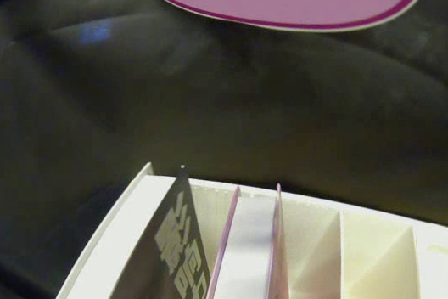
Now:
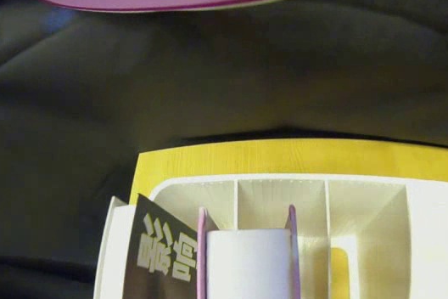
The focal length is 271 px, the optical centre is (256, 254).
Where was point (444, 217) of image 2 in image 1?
[446, 261]
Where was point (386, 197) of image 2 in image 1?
[392, 238]
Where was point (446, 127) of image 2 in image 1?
[434, 196]
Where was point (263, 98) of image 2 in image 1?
[276, 143]
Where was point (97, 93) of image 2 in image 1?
[128, 91]
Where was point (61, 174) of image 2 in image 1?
[53, 169]
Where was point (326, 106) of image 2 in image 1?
[330, 162]
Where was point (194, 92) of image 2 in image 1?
[217, 119]
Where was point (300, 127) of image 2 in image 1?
[299, 183]
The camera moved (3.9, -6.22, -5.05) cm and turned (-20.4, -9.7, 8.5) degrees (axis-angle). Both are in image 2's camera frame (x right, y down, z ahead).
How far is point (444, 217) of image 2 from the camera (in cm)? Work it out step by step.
Match in image 1: (446, 261)
Lens distortion: too large to triangulate
Depth ≈ 24.9 cm
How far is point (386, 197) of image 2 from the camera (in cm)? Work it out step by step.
Match in image 1: (392, 238)
Lens distortion: too large to triangulate
Depth ≈ 27.8 cm
